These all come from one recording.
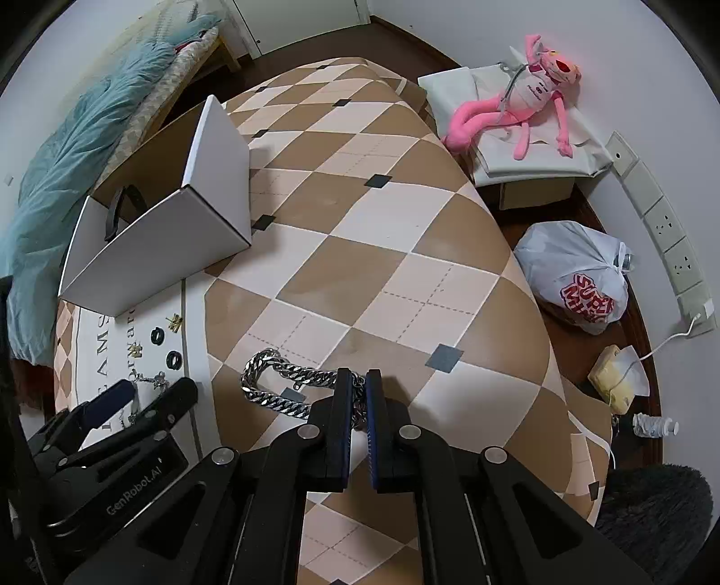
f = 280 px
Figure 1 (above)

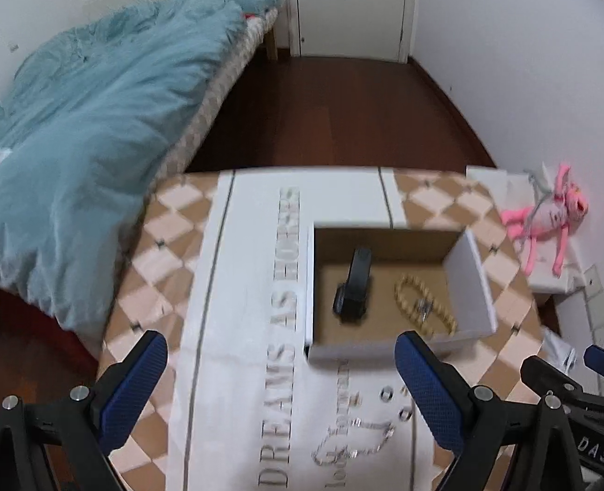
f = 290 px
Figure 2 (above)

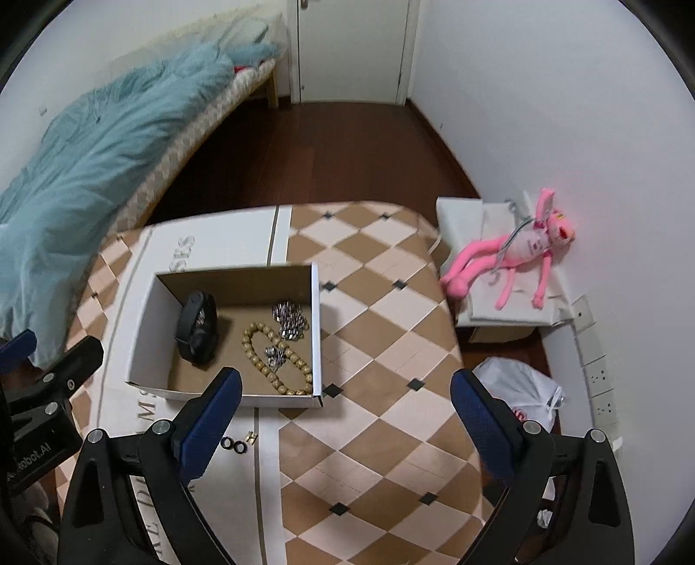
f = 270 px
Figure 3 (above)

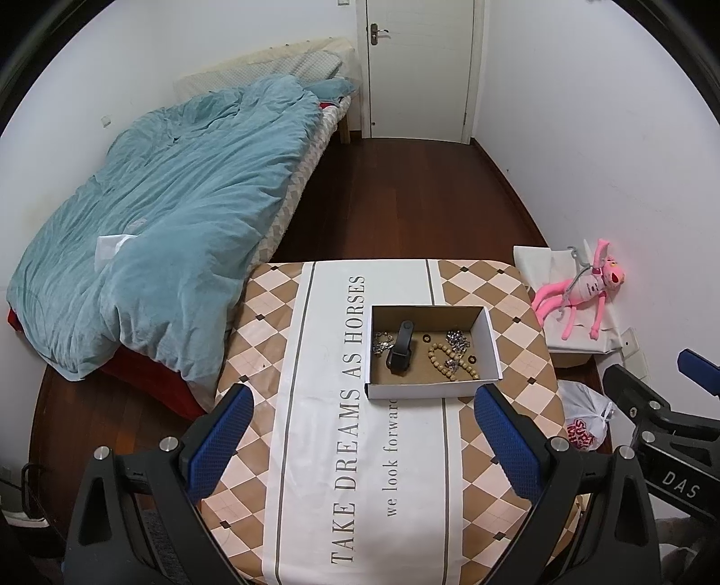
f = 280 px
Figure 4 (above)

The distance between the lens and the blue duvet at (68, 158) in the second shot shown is 252 mm.
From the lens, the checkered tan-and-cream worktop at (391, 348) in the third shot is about 275 mm away.
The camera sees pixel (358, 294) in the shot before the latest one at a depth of 309 mm.
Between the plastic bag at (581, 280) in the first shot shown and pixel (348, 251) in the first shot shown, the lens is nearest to pixel (348, 251) in the first shot shown.
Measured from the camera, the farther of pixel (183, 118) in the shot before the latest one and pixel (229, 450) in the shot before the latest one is pixel (183, 118) in the shot before the latest one.
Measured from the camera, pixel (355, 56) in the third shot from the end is 1870 mm away.
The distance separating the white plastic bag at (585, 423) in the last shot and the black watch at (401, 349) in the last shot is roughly 667 mm.
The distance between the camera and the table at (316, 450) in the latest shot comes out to 343 mm.
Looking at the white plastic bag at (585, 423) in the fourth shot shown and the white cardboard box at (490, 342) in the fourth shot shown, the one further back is the white plastic bag.
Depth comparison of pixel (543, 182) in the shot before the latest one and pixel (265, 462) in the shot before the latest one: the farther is pixel (543, 182) in the shot before the latest one.
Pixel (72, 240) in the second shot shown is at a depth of 244 mm.
